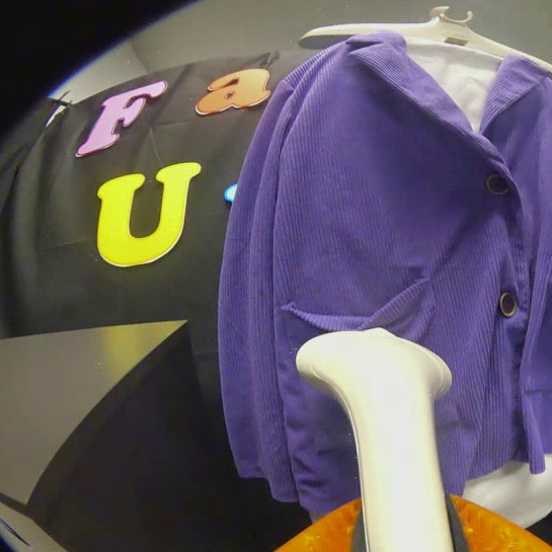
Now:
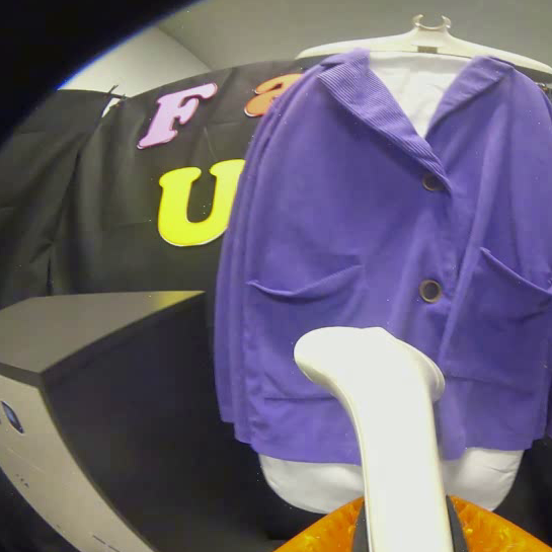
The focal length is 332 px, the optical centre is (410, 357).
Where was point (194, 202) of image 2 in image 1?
[139, 213]
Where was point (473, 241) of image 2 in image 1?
[543, 249]
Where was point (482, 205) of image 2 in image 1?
[547, 211]
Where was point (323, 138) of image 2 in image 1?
[366, 124]
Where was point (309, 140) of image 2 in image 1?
[347, 126]
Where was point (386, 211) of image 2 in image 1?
[450, 214]
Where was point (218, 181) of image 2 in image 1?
[166, 188]
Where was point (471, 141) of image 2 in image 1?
[524, 142]
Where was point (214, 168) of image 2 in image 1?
[160, 174]
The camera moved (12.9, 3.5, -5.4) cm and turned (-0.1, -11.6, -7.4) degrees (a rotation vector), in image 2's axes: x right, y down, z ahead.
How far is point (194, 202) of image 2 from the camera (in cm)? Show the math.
Same point in image 1: (139, 213)
Lens distortion: too large to triangulate
Estimated depth ≈ 72.3 cm
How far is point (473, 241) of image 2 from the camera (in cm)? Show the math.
Same point in image 1: (543, 249)
Lens distortion: too large to triangulate
Estimated depth ≈ 29.8 cm
